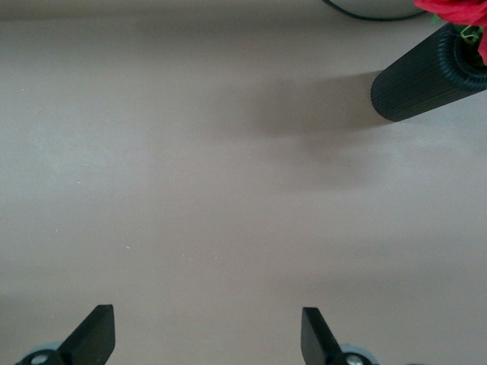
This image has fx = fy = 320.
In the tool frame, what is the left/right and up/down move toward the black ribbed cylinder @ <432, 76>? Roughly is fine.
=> Move 0.27m to the right and 0.19m up.
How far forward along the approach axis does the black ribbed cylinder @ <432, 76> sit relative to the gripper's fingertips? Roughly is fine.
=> About 0.26m along the axis.
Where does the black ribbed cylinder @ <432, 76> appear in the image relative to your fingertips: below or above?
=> In the image, the black ribbed cylinder @ <432, 76> is above the fingertips.
